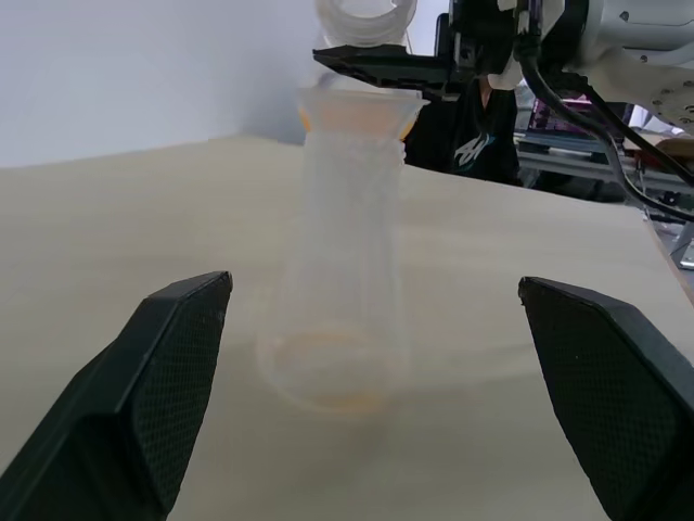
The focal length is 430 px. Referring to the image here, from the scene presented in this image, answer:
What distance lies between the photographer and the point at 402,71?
0.229 m

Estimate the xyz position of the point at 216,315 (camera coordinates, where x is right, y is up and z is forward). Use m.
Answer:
(-0.028, -0.011, 0.092)

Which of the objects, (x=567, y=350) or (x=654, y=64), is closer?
(x=567, y=350)

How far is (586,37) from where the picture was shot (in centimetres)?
22.7

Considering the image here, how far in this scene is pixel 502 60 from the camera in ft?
0.715

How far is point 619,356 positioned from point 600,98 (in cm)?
24.6

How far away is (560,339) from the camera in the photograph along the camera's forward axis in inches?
3.34

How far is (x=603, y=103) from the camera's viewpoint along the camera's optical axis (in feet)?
0.837

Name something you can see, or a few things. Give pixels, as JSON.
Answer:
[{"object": "funnel", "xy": [358, 112]}]

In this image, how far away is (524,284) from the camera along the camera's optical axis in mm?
103

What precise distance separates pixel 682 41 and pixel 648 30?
1.9cm

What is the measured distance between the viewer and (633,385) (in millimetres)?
63

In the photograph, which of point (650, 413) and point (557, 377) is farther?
point (557, 377)

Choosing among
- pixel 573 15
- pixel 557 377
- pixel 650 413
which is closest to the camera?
pixel 650 413

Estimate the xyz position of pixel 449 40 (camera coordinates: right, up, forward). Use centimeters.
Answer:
(5.4, 11.7, 22.2)

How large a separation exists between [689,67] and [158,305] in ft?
0.943

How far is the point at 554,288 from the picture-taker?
0.088 m

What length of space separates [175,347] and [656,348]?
7.5 cm
